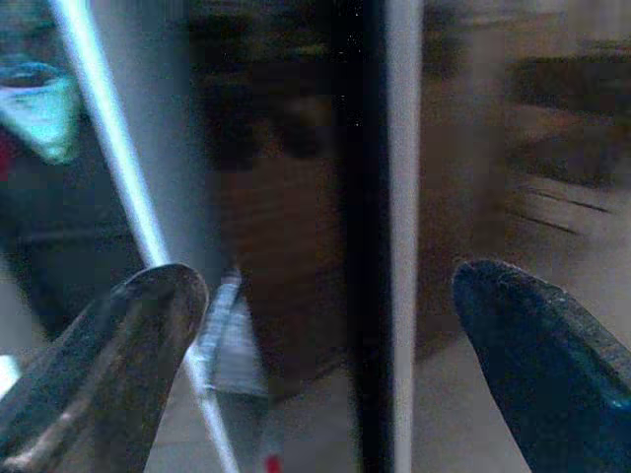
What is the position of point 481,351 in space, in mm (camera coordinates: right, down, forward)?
(36, 26, 87)

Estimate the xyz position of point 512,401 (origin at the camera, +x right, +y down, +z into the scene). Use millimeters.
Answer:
(38, 33, 78)

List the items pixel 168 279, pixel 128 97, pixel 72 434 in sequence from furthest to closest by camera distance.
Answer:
pixel 128 97 > pixel 168 279 > pixel 72 434

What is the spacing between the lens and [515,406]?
7.7cm

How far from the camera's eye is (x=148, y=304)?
0.075 metres

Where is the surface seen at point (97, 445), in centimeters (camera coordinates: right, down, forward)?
(-3.2, 3.1, 5.8)

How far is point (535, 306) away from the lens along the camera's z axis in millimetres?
71

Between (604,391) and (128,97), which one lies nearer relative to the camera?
(604,391)

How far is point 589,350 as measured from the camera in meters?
0.062

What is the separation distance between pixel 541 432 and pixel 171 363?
0.071 meters

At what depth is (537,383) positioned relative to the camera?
7.1 centimetres

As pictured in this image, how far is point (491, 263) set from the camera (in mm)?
93

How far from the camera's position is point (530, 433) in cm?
7.3

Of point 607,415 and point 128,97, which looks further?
point 128,97

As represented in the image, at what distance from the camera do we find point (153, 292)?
3.11 inches

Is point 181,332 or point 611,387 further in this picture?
point 181,332

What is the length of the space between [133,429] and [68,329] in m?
0.020

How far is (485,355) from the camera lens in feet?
0.281

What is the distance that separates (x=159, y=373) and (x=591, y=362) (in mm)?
74

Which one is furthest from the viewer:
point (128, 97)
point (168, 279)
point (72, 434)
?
point (128, 97)

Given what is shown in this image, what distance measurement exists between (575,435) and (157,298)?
76mm
